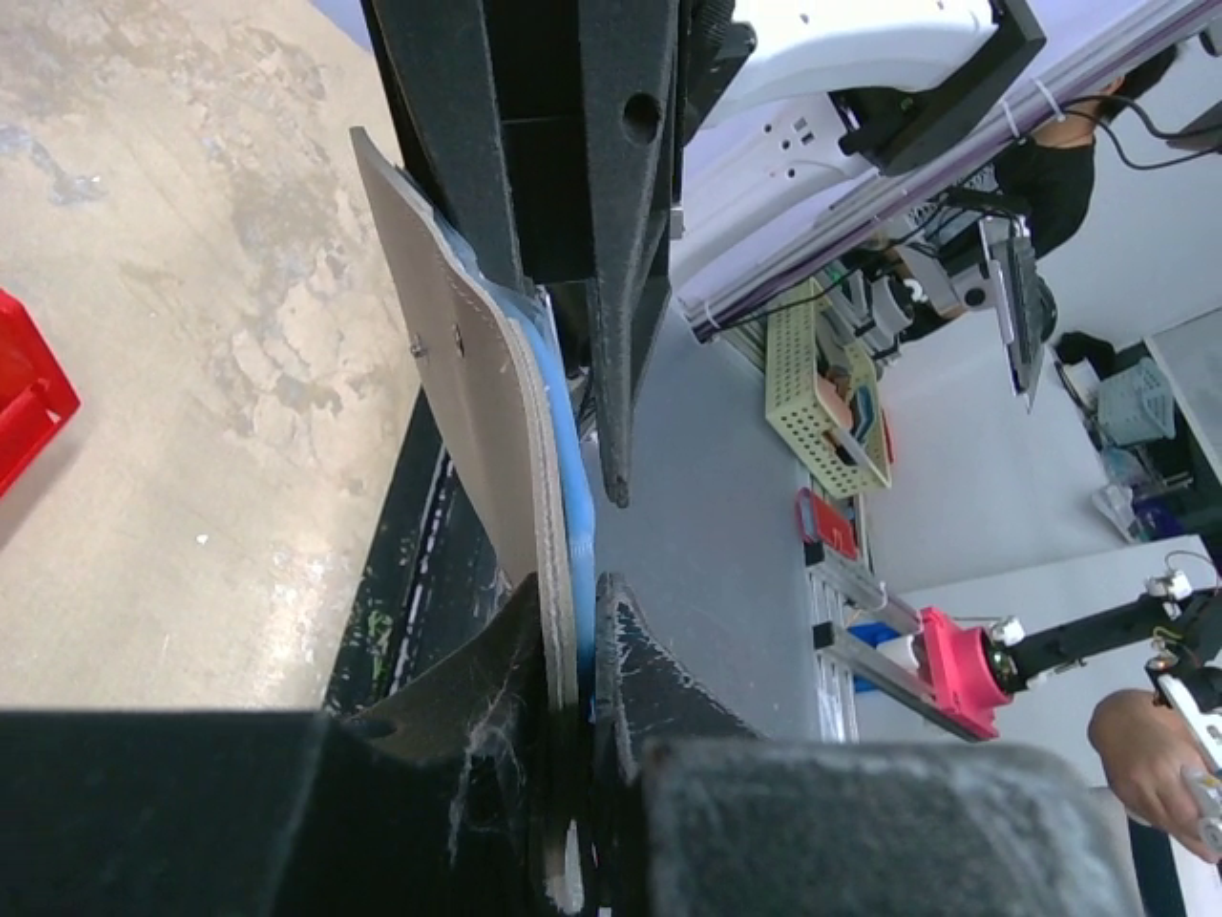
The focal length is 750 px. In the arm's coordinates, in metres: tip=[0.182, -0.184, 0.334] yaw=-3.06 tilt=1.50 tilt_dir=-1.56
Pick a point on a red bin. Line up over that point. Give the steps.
Red bin: at (41, 400)
Going straight down, the gripper lands at: (108, 831)
Error right in the picture: about -0.105 m
Error up in the picture: about 0.168 m
Picture right, in the arm's axes = (cos(yaw), sin(yaw)) = (cos(-3.06), sin(-3.06)) = (-0.997, -0.082)
Picture up, in the arm's axes = (-sin(yaw), cos(yaw)) = (0.082, -0.997)
Move = error right * picture right + error up * picture up = -0.105 * (-0.997, -0.082) + 0.168 * (0.082, -0.997) = (0.118, -0.159) m
Target = tip + move = (0.182, -0.184) + (0.118, -0.159) = (0.300, -0.343) m
Distance to move = sqrt(0.118^2 + (-0.159)^2) = 0.198 m
Lined up before moving (within 0.02 m)? 0.198 >= 0.02, so no
